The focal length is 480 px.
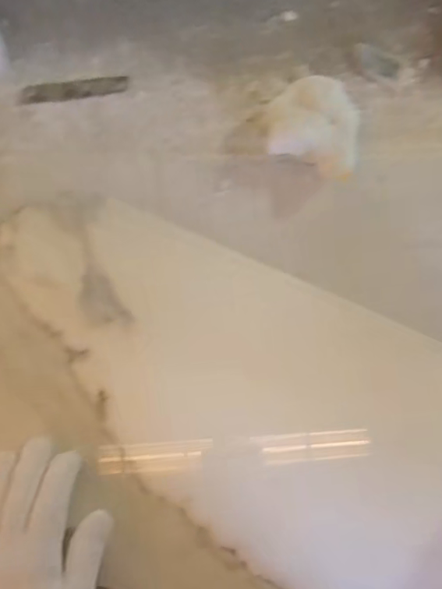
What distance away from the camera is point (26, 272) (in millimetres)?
442

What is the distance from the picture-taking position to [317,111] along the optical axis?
0.492 m

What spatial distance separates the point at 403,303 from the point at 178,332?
220 millimetres

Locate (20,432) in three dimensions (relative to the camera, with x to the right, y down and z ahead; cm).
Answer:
(-16.0, 11.4, 38.6)

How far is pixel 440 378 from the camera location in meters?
0.418

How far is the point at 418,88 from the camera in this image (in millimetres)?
537

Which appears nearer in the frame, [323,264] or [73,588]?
[73,588]

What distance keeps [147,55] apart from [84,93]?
0.237 feet

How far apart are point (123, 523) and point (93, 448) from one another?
0.066 meters

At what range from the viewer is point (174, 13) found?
0.555 metres

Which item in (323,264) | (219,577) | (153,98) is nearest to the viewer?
(219,577)

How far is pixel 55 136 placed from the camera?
501 mm

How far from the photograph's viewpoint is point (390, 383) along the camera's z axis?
42.5 centimetres

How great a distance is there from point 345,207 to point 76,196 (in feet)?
0.790

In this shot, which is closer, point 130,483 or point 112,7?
point 130,483

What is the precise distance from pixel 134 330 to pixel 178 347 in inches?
1.57

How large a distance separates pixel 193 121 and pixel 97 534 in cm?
38.0

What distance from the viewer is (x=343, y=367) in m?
0.429

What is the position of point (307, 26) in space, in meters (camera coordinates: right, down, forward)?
(0.090, -0.251, 0.559)

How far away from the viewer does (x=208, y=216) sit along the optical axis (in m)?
0.468

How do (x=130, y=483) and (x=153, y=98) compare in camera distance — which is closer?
(x=130, y=483)

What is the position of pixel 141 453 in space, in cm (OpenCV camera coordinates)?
(-6.7, 13.5, 39.2)

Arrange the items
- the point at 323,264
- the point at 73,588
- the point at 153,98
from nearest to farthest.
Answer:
the point at 73,588
the point at 323,264
the point at 153,98
